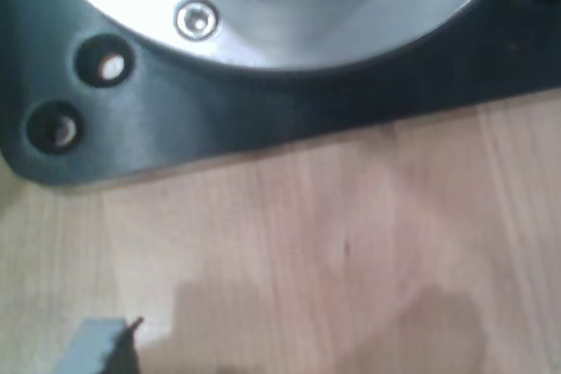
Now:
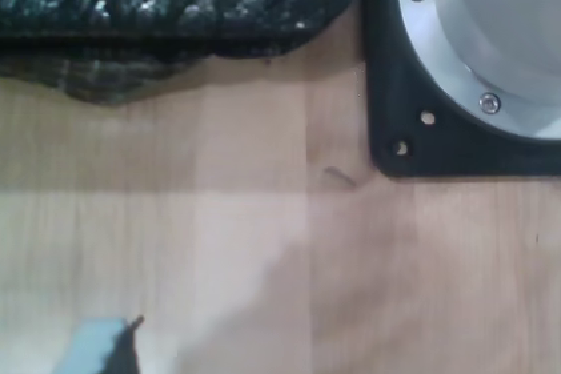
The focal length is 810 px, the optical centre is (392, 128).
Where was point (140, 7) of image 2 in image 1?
out of view
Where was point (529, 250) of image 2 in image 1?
[335, 274]
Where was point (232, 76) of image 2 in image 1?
out of view
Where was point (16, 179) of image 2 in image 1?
out of view
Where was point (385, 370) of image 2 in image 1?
out of view
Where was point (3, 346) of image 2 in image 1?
out of view
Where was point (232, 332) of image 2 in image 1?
out of view
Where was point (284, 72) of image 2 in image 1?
out of view
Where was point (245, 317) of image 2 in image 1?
out of view
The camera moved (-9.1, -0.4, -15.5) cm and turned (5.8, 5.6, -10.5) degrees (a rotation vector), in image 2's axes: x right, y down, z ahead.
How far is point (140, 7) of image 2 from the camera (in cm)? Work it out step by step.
Match in image 1: out of view, so can't triangulate
Estimated depth ≈ 22.6 cm
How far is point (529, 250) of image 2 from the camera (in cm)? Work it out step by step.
Match in image 1: (335, 274)
Lens distortion: small
With the camera's turn undone = (335, 274) rotated by (-5.8, -5.6, 10.5) degrees = (218, 342)
Disparity in x = 218 - 529 = -311 px
Pixels from centre = 218 - 392 = -174 px
Depth = (focal length · move right - pixels from centre · move ahead) / disparity = (810 · (-9.1) - (-174) · (-15.5)) / (-311) = (-7371 - 2697) / (-311) = -10068 / (-311) = 32.4 cm
